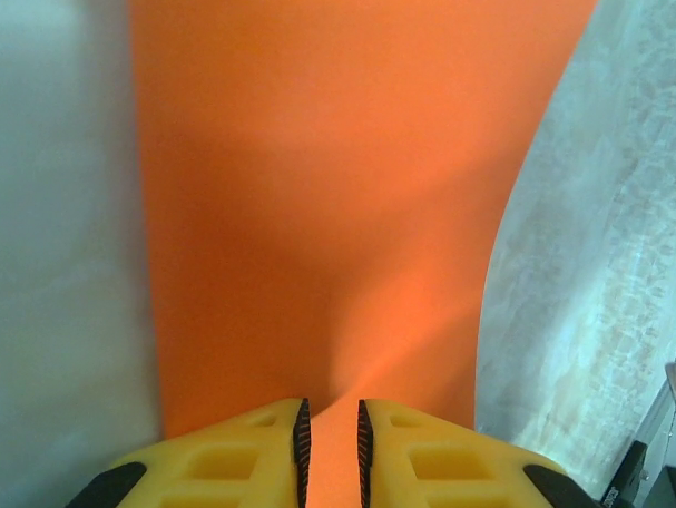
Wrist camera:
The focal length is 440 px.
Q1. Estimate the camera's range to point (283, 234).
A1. 8.4 centimetres

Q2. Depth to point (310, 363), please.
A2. 9.4 centimetres

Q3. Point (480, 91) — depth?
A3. 11.5 centimetres

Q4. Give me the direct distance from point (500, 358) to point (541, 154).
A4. 7.4 centimetres

